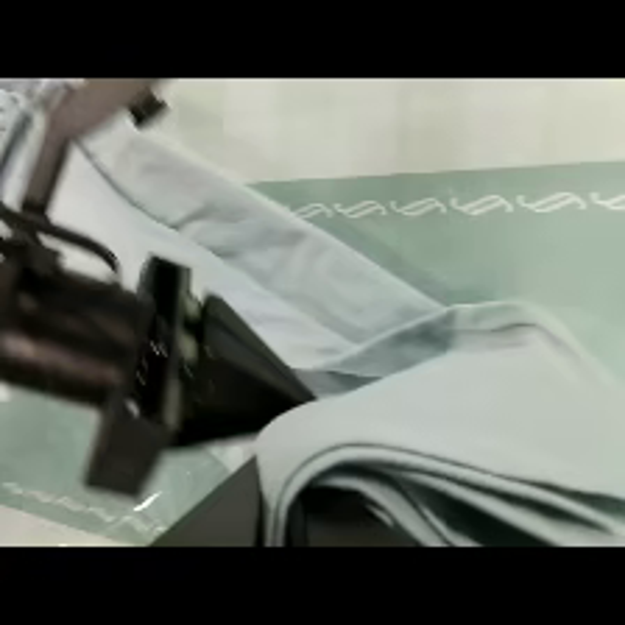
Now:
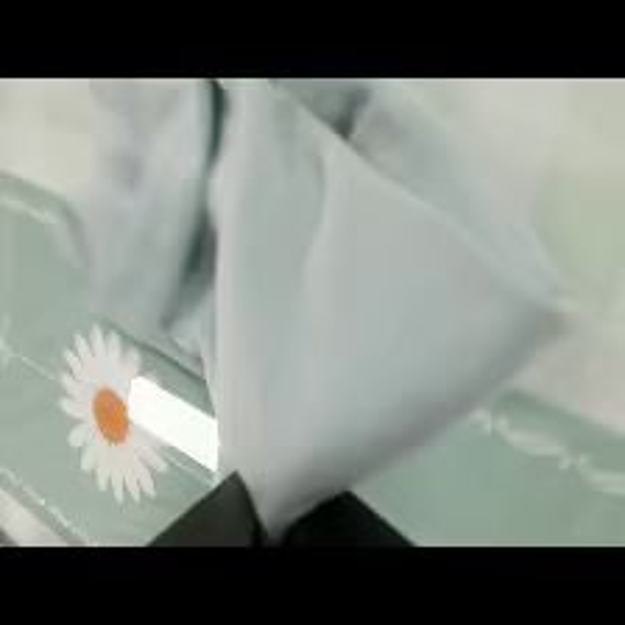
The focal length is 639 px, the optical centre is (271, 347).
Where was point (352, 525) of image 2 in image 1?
on the gripper
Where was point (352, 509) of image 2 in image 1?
on the gripper
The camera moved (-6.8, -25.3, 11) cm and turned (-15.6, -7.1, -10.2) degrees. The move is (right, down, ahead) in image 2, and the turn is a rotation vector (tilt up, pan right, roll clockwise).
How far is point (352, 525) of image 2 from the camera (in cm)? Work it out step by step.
Same point in image 1: it moves with the camera, so can't triangulate
Depth by eye ≈ 14.0 cm
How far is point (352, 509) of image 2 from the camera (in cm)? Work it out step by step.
Same point in image 1: it moves with the camera, so can't triangulate
Depth by eye ≈ 15.1 cm
